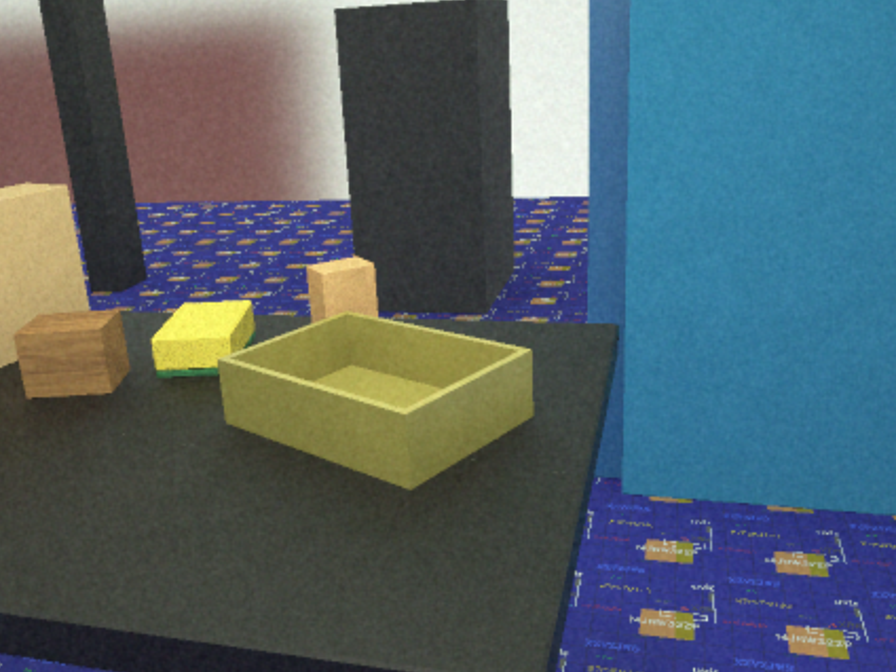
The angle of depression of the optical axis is 19 degrees.
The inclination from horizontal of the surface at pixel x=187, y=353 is 90 degrees.
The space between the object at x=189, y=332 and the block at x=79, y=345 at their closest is 1.2 inches.
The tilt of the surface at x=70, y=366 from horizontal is 90 degrees.
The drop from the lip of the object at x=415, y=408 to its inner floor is 1.8 inches.
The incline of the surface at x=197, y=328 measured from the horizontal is 2 degrees.
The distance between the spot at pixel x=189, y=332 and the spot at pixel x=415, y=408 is 11.6 inches.
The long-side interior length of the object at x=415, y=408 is 6.7 inches.
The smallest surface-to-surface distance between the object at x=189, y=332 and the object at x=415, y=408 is 3.0 inches.
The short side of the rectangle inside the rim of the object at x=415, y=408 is 4.8 inches.
